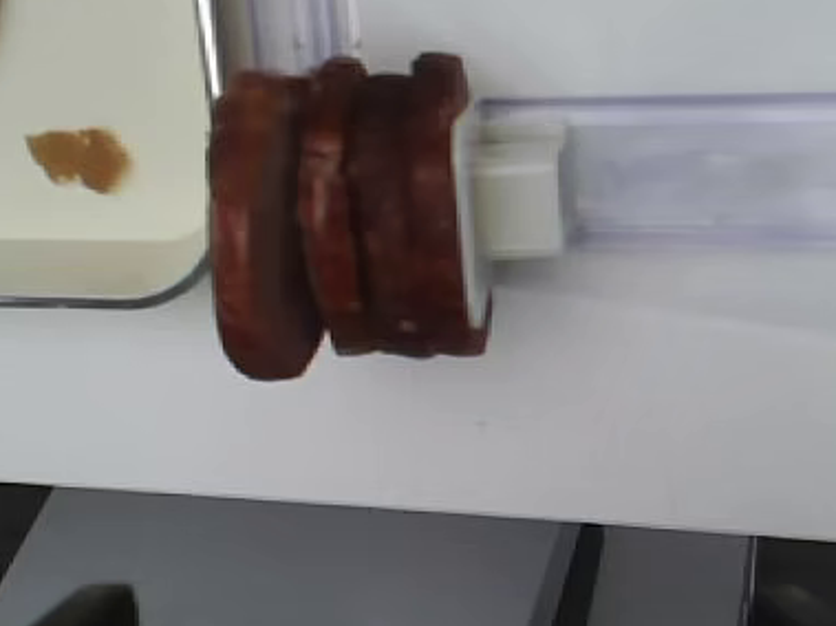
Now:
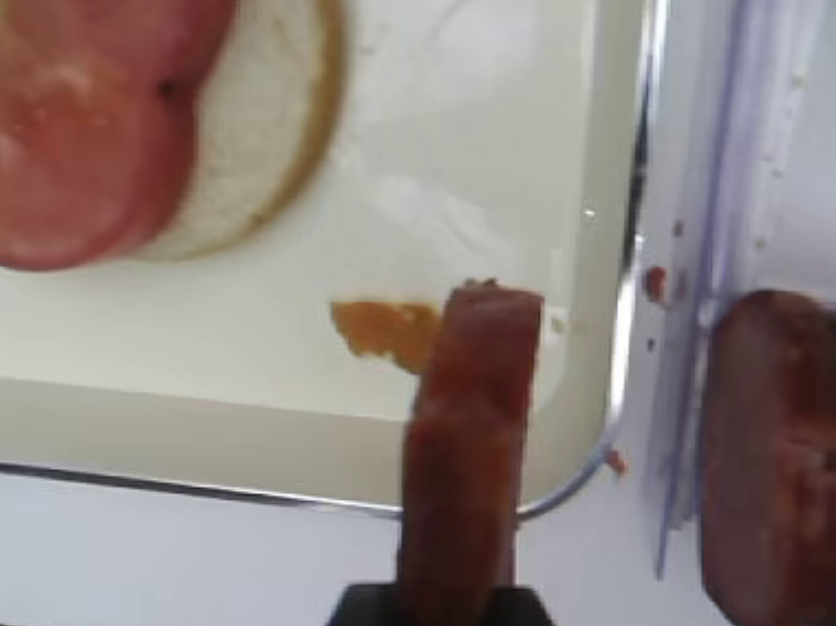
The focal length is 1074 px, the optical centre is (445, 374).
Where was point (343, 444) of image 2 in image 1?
[56, 261]
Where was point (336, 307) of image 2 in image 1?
[31, 141]
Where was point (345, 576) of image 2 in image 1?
[95, 394]
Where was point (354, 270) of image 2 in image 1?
[43, 107]
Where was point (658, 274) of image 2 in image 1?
hidden
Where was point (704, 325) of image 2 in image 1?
hidden
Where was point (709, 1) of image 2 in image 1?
out of view
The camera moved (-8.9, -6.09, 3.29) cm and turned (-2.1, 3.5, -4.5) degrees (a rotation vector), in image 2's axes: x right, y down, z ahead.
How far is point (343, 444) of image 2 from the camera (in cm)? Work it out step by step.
Match in image 1: (56, 261)
Lens distortion: small
Corrected for the turn = (56, 261) rotated by (2.1, -3.5, 4.5) degrees = (-10, 184)
Shift in x = -10 − 343 = -353 px
Pixels from centre = -10 − 445 = -455 px
Depth = (focal length × move right − pixels from centre × move ahead) / shift = (1074 × (-8.9) − (-455) × 3.29) / (-353) = (-9558.6 − (-1496.95)) / (-353) = -8061.65 / (-353) = 22.8 cm
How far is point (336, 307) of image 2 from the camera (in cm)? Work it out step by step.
Match in image 1: (31, 141)
Lens distortion: small
Corrected for the turn = (31, 141) rotated by (2.1, -3.5, 4.5) degrees = (-28, 57)
Shift in x = -28 − 336 = -364 px
Pixels from centre = -28 − 445 = -473 px
Depth = (focal length × move right − pixels from centre × move ahead) / shift = (1074 × (-8.9) − (-473) × 3.29) / (-364) = (-9558.6 − (-1556.17)) / (-364) = -8002.43 / (-364) = 22.0 cm
